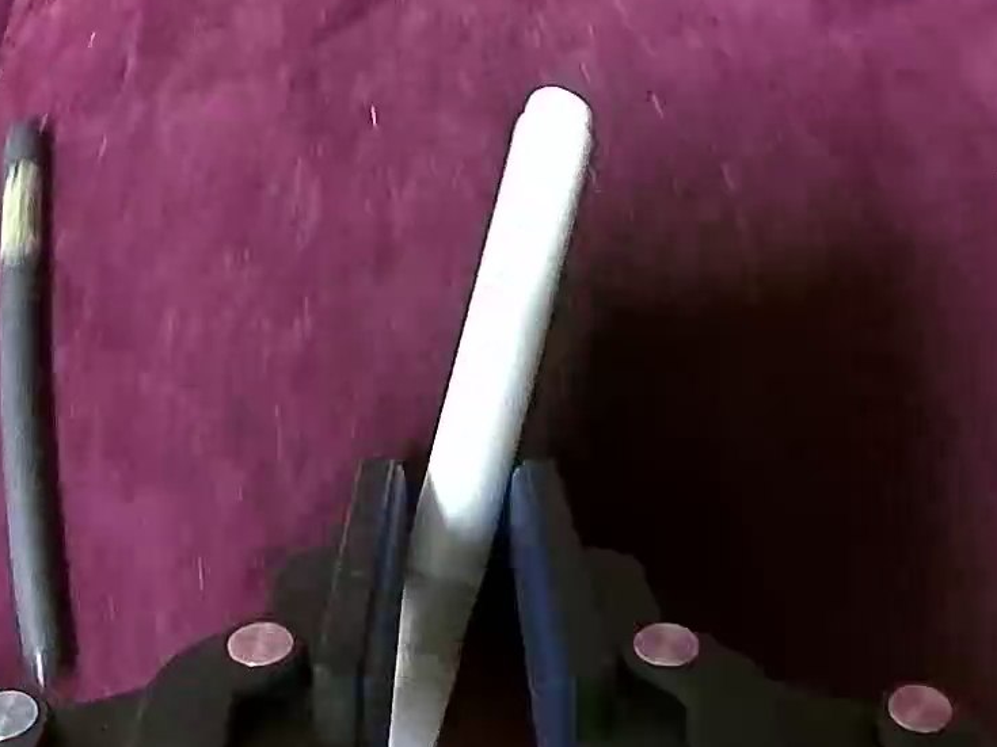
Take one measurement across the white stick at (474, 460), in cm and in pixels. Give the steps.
Physical span ≈ 1.2 cm
Edge pixels: (430, 449), (510, 469)
Span in pixels = √((510 − 430)² + (469 − 449)²) = 82 px
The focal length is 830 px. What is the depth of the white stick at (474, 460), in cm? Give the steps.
Distance from the camera = focal length × physical span ÷ span in pixels = 830 × 1.2 ÷ 82 = 12.1 cm
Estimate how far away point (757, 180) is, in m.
0.141
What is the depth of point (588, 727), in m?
0.070
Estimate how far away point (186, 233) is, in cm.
17.6
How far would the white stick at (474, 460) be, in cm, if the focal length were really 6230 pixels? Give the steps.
Distance from the camera = focal length × physical span ÷ span in pixels = 6230 × 1.2 ÷ 82 = 91.2 cm
